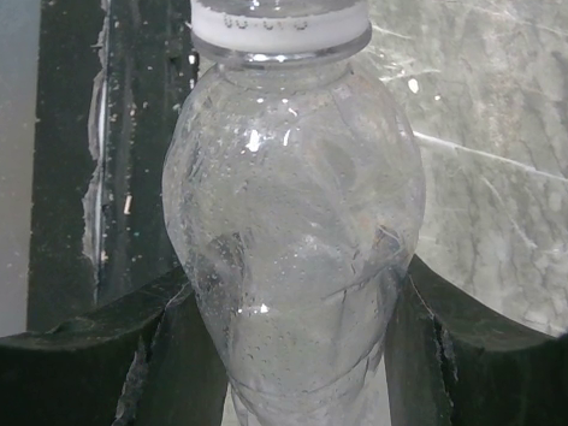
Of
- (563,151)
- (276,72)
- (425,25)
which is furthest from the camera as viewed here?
(425,25)

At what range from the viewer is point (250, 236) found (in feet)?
0.28

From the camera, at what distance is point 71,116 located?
32.2 centimetres

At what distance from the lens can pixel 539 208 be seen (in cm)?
23.8

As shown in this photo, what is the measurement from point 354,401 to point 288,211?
0.06 m

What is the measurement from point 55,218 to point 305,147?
0.934 ft

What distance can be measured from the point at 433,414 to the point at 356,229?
33mm

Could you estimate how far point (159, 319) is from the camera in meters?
0.08

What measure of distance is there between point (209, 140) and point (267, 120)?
0.01 meters

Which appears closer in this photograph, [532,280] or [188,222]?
[188,222]

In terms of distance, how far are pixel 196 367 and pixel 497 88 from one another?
222 mm

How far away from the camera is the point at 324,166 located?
8.3cm

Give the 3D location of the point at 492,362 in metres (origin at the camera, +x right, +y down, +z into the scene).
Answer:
(0.019, 0.014, 0.043)

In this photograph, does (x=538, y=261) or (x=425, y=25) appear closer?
(x=538, y=261)

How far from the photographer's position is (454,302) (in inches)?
3.42

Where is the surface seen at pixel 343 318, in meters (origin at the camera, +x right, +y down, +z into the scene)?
(0.012, 0.020, 0.093)

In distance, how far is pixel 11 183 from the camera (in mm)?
335

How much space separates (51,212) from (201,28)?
28.4 centimetres

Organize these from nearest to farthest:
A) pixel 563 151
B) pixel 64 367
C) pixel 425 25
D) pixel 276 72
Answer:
pixel 64 367, pixel 276 72, pixel 563 151, pixel 425 25

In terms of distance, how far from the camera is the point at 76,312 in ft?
1.03

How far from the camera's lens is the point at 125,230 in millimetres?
308

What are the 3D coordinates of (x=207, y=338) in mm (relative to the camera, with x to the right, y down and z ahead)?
(-17, 27, 108)

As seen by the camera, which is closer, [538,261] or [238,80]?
[238,80]
